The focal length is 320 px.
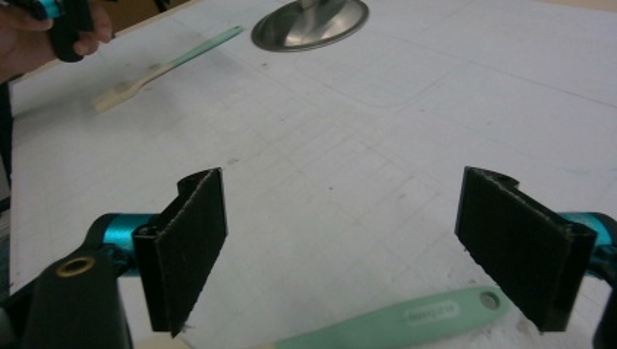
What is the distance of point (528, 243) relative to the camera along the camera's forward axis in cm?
7.1

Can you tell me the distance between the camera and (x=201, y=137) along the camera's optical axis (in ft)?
0.90

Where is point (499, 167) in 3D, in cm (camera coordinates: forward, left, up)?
(19.1, -11.6, 0.3)

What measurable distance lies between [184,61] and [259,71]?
0.12 meters

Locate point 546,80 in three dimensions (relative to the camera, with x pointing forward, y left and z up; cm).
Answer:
(23.5, -17.8, 7.0)

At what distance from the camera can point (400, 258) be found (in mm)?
165

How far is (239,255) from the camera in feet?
0.61

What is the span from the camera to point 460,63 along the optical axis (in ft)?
0.90

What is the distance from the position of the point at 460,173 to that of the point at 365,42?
0.646 feet

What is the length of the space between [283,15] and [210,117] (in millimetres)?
195

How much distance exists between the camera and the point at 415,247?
0.17 metres

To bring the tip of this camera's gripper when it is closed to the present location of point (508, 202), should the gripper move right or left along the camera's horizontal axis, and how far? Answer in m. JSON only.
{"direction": "right", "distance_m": 0.041}

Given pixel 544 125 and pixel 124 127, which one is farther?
pixel 124 127

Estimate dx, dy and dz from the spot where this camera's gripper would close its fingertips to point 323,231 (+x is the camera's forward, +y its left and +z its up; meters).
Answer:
(0.072, 0.000, -0.027)

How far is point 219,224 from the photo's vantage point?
9.6 centimetres

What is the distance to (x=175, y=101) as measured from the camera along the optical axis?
32.5 centimetres

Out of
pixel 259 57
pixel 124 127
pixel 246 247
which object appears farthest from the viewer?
pixel 259 57

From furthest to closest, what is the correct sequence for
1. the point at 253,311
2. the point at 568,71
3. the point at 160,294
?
the point at 568,71, the point at 253,311, the point at 160,294

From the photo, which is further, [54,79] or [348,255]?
[54,79]

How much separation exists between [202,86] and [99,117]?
116 millimetres

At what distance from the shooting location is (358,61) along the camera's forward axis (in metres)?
0.31

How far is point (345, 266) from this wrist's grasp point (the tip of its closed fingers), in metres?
0.07

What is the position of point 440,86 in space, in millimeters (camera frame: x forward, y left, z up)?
(257, -107, 71)

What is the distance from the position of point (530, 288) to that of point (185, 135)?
0.884 feet

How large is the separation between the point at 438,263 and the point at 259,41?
1.061 feet

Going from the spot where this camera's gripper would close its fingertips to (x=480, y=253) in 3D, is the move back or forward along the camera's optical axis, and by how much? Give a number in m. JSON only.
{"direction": "back", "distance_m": 0.022}

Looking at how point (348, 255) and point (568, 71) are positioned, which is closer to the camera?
point (348, 255)
